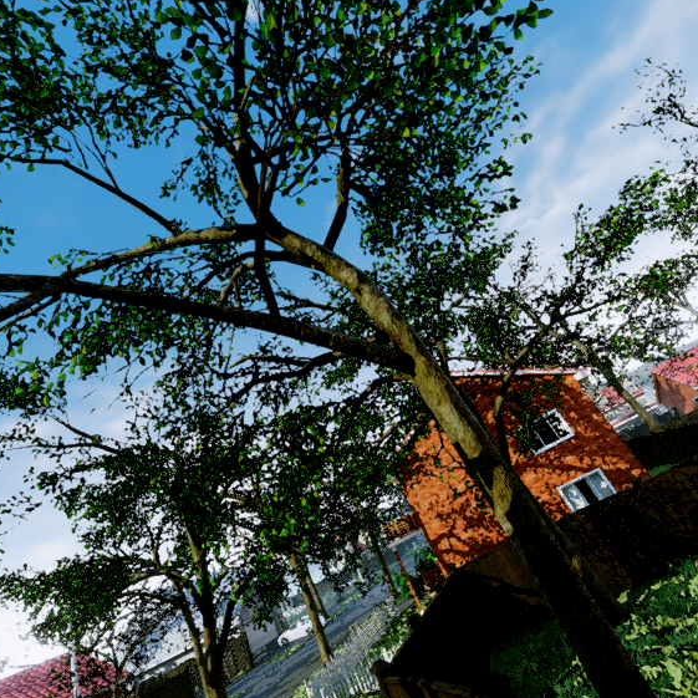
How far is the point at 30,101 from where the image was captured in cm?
579

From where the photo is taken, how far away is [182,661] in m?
37.0

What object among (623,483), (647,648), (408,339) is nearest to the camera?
(408,339)

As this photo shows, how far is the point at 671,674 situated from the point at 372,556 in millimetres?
80011

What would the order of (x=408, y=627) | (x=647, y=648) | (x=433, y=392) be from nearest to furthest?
1. (x=433, y=392)
2. (x=647, y=648)
3. (x=408, y=627)

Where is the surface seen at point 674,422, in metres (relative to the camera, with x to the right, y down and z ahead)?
(25.65, 5.80, 32.00)

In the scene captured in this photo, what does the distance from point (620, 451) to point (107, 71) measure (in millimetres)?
21654

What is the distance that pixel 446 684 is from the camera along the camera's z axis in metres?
5.36

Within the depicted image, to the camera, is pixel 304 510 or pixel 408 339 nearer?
pixel 408 339

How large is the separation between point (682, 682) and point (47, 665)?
39584mm

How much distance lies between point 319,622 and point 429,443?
12.3 meters

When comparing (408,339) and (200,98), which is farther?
(408,339)

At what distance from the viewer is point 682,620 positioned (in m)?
9.03

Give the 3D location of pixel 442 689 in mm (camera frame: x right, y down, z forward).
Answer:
(1231, 4527, 5347)

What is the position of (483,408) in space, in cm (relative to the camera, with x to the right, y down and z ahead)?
(679, 304, 2039)

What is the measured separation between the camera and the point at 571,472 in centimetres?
1830

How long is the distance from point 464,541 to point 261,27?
811 inches

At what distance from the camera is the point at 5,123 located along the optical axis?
19.0ft

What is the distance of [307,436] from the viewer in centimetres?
808

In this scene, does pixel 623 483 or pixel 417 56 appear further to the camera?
pixel 623 483

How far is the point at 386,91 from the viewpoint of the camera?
3.98 m

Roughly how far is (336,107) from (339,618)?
43.1 meters

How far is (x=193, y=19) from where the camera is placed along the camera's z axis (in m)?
3.16
